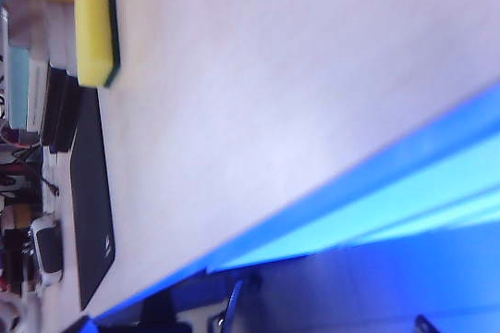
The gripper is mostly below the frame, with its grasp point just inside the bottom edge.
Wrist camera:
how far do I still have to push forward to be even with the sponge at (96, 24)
37.5 centimeters
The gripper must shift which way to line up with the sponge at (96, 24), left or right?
left
